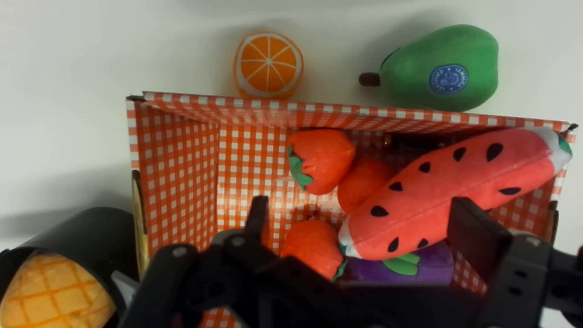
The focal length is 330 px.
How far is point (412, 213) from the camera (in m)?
0.207
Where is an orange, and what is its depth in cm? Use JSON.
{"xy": [268, 67], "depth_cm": 24.6}
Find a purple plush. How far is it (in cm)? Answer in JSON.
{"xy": [436, 258], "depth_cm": 25.3}
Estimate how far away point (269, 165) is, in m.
0.305
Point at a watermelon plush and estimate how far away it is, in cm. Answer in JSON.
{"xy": [490, 167], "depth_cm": 18.5}
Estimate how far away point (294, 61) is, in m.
0.253
